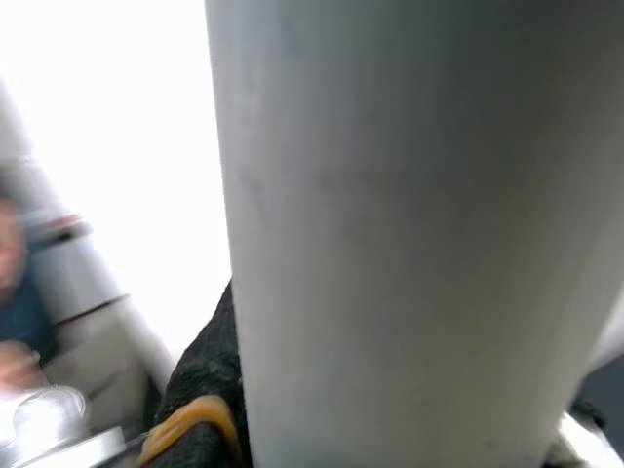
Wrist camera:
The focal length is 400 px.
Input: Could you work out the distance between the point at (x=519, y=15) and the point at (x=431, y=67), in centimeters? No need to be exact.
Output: 1 cm.
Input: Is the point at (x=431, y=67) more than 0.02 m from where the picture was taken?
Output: Yes.
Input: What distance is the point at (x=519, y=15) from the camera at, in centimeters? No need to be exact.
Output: 4 cm.
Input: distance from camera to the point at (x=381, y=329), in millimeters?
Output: 50 mm.
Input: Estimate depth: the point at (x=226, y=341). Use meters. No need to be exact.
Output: 0.07 m.
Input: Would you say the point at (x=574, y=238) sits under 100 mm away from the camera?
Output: Yes.
